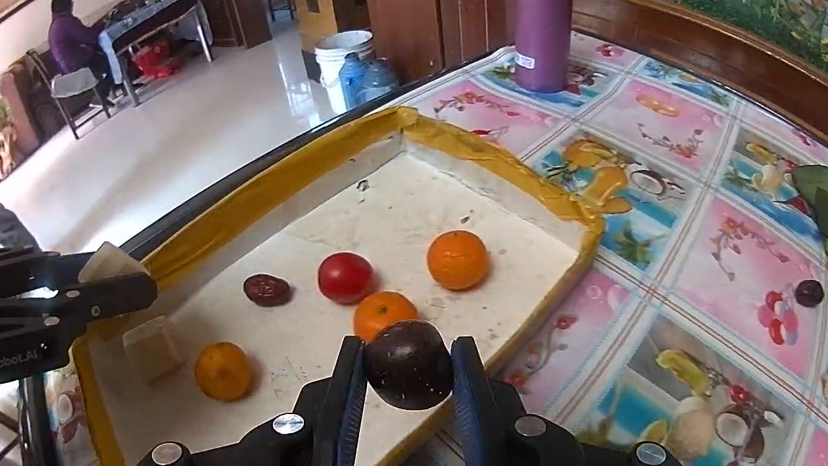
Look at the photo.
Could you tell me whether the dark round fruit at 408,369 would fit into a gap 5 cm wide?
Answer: yes
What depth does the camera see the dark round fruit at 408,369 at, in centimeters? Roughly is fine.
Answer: roughly 11 cm
